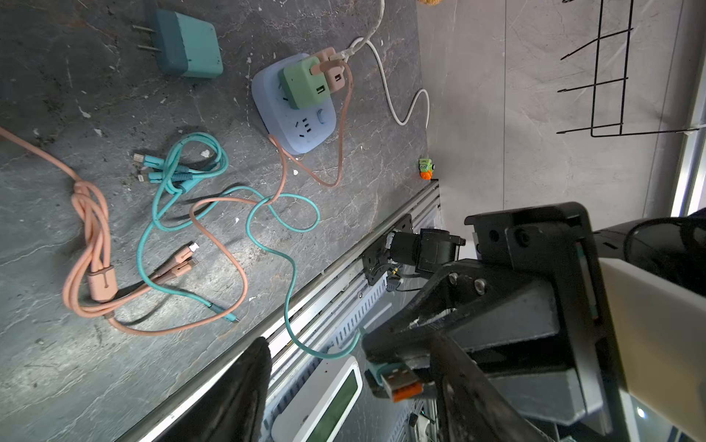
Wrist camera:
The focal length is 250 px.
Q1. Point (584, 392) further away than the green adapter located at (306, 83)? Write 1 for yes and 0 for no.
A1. 0

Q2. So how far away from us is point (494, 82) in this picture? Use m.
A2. Depth: 0.595 meters.

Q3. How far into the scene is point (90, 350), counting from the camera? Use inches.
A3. 7.5 inches, roughly.

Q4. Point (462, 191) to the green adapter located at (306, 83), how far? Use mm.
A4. Around 611 millimeters, point to point.

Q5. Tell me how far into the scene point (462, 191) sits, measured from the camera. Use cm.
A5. The depth is 73.0 centimeters.

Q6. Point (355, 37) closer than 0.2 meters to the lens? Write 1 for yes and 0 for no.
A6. 0

